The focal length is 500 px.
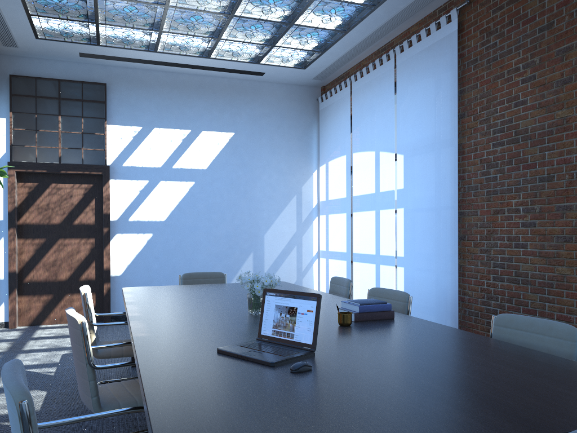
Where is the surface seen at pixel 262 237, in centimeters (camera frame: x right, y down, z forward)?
(-44, 1, 865)

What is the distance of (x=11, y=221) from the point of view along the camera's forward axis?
727 centimetres

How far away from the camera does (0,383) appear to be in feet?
15.1

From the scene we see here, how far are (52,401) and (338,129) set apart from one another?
5.78 meters

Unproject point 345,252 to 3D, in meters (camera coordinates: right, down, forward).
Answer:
(0.91, 0.26, 7.93)

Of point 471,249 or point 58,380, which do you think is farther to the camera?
point 471,249

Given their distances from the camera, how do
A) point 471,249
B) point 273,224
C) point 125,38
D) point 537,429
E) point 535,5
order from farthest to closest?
point 273,224
point 125,38
point 471,249
point 535,5
point 537,429

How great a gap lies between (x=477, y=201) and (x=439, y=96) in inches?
52.1

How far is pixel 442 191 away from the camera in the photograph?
561 centimetres

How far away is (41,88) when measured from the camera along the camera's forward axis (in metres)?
7.44

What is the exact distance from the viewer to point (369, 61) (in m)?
7.37

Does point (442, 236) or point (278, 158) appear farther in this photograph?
point (278, 158)

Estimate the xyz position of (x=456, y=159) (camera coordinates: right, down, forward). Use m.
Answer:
(1.81, -0.83, 5.38)

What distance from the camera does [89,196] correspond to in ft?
25.5

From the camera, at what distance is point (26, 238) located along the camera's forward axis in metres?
7.47

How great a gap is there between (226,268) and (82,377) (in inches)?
220

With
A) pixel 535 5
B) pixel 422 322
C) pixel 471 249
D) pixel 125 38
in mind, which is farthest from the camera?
pixel 125 38

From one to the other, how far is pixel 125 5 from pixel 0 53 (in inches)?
107

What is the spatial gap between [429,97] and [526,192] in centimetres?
182

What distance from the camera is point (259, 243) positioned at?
8626 mm

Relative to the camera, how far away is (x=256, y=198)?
861 centimetres

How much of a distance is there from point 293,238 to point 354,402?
7.20 m

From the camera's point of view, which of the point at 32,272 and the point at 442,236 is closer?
the point at 442,236
